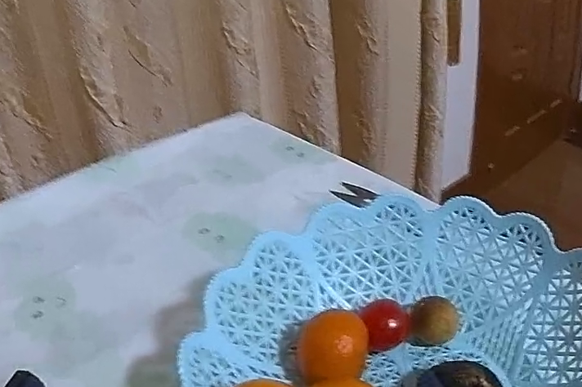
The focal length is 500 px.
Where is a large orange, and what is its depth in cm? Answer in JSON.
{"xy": [333, 339], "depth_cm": 22.3}
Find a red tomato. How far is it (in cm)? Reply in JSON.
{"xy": [382, 317], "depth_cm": 24.5}
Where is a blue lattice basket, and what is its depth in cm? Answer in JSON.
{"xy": [546, 317], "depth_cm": 22.5}
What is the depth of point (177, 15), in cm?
70.3
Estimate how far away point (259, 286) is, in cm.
25.5
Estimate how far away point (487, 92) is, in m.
1.376
